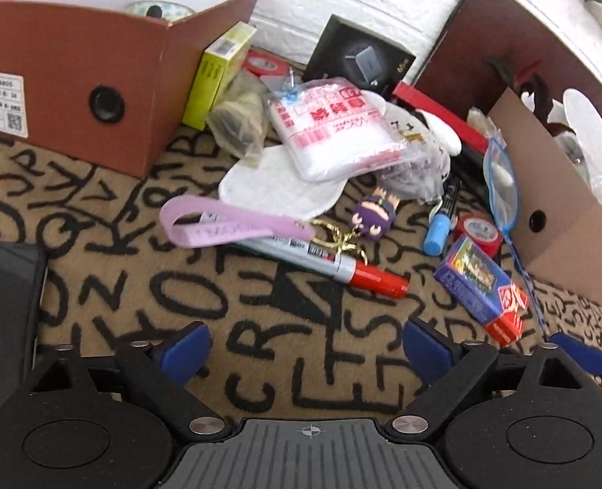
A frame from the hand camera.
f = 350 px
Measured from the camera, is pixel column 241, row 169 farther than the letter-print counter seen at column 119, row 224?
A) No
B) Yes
B)
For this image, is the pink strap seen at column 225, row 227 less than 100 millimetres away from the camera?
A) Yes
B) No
B)
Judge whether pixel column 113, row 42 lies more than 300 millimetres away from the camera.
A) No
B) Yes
A)
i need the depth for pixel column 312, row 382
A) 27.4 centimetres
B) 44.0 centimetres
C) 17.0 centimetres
C)
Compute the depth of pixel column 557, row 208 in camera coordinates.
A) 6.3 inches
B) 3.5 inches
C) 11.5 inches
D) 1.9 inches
C)
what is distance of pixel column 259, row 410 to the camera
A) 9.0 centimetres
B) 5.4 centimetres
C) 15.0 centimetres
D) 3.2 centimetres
C)
